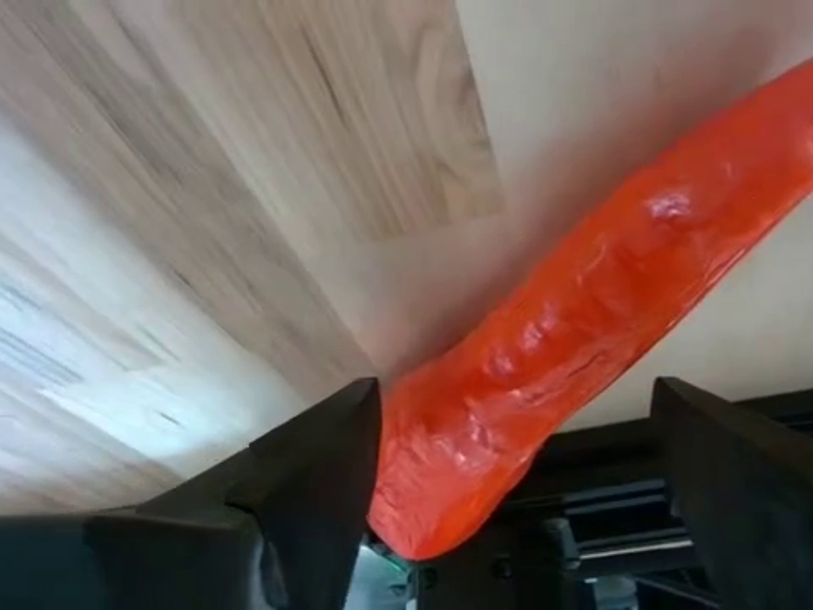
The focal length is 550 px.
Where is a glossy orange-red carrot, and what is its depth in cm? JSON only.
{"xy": [636, 265], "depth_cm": 9.2}
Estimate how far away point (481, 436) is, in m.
0.115
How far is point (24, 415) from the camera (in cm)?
15.3
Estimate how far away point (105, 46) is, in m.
0.080
